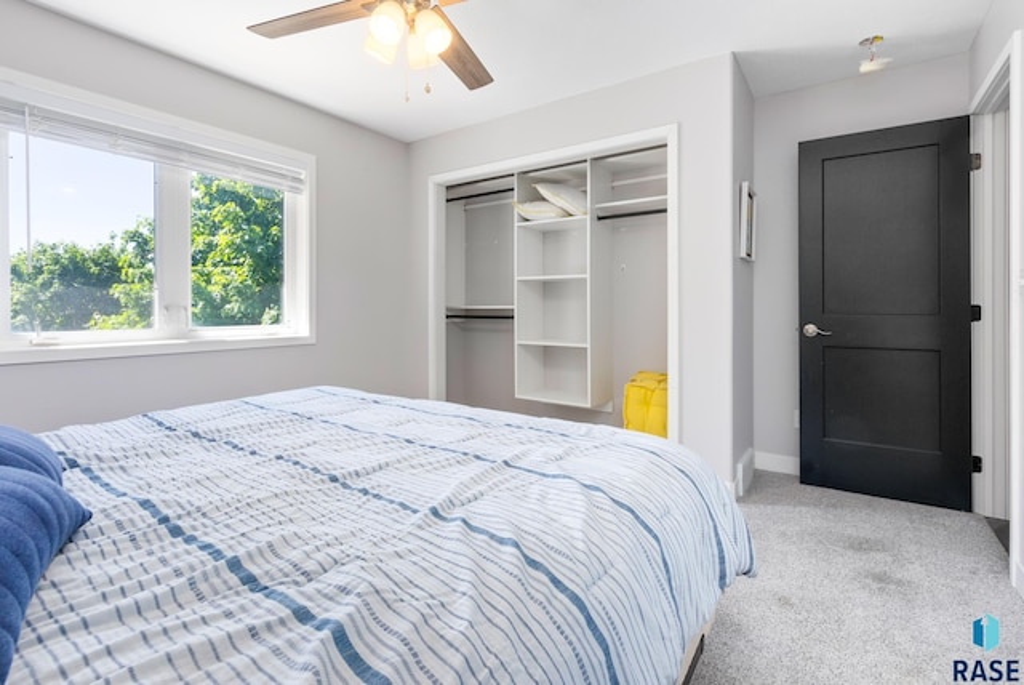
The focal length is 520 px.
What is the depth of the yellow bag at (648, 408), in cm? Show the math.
Endpoints: (645, 370), (645, 433)
Physical size ≈ 37.8 cm
Size in the image = 433 − 370 = 63 px
Depth = focal length × physical size / size in the image = 520 × 37.8 / 63 = 312.0 cm
